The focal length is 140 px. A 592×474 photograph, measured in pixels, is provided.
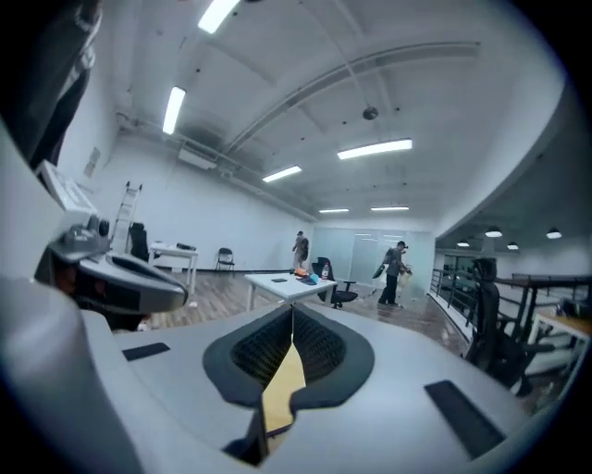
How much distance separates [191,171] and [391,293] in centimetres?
632.9

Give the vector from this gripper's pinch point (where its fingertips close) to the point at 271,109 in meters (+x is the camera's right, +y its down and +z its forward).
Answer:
(-0.389, -2.208, 1.804)

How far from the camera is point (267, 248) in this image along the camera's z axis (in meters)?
5.387

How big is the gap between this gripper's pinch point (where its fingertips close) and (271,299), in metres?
2.951

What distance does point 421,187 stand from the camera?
364.4 cm

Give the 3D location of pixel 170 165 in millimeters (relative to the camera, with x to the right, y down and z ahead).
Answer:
(-3334, -1892, 2801)

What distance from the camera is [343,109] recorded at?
6.540ft

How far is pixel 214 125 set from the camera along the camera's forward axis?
7.888 feet

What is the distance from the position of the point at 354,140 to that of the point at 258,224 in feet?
13.090

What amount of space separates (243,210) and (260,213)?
67.6 cm

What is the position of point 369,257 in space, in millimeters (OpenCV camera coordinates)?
(3006, 896, 5208)

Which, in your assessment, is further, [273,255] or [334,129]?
[273,255]

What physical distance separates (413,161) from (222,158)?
508.6 cm

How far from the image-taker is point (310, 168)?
4.239 meters

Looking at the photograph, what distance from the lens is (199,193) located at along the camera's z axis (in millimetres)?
3494

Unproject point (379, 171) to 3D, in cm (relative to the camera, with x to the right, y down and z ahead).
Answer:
(253.6, -190.4, 360.2)

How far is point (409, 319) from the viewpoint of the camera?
206.2 cm

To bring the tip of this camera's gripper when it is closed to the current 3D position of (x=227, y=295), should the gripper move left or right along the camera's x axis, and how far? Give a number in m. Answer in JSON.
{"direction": "left", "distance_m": 1.311}

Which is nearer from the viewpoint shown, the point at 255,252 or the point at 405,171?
the point at 405,171

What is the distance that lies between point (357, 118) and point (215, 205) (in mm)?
4240

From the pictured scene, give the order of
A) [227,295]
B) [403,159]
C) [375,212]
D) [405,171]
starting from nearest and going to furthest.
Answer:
1. [227,295]
2. [403,159]
3. [405,171]
4. [375,212]

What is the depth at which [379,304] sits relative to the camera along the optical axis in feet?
9.961

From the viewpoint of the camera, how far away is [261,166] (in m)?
4.502

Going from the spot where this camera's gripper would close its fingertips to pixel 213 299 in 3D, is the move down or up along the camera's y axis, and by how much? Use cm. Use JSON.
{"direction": "down", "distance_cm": 108.0}

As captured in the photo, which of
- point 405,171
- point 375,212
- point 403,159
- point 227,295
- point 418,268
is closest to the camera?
point 227,295

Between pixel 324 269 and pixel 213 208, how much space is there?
3.800 metres
